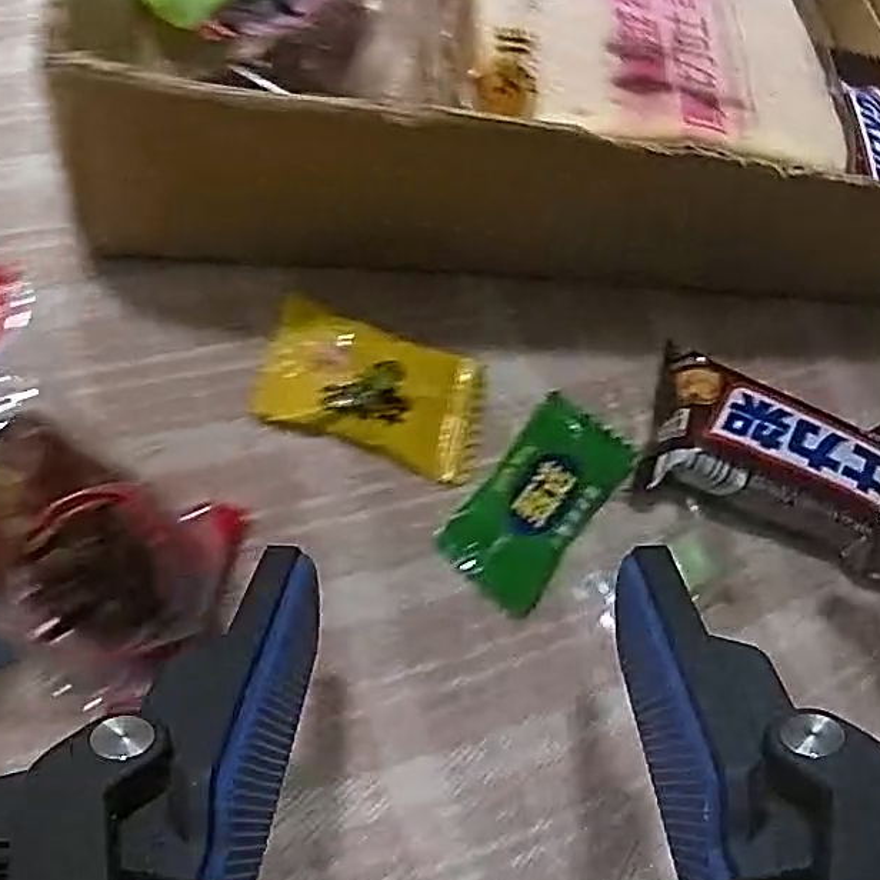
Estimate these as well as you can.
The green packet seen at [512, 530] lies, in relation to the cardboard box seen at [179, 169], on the right side of it in the image.
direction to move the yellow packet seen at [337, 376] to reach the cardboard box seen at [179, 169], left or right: left
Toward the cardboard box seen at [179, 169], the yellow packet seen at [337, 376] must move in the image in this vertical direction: up.
